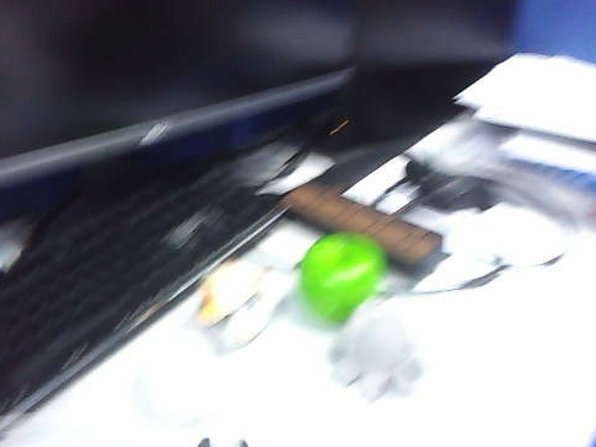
I'm trying to tell which is farther from the camera, the octopus located at (377,353) or pixel (457,55).
Answer: Pixel (457,55)
Determine whether pixel (220,102) or pixel (58,300) is closer to the camera.
Answer: Pixel (58,300)
Tell me how far into the scene pixel (338,216) sits, measured from the camera.
Answer: 636mm
